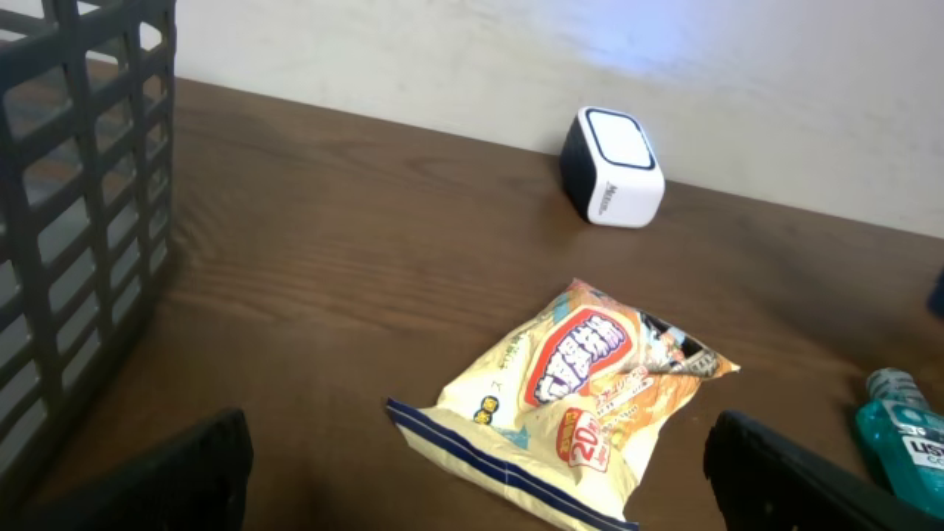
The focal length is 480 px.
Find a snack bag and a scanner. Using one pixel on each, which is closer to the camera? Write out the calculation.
Snack bag: at (592, 398), depth ≈ 27.2 cm
Scanner: at (612, 165), depth ≈ 48.8 cm
Compare the depths: 27.2 < 48.8
Answer: snack bag
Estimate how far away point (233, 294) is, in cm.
31.1
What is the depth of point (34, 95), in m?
0.15
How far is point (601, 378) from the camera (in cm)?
28.4
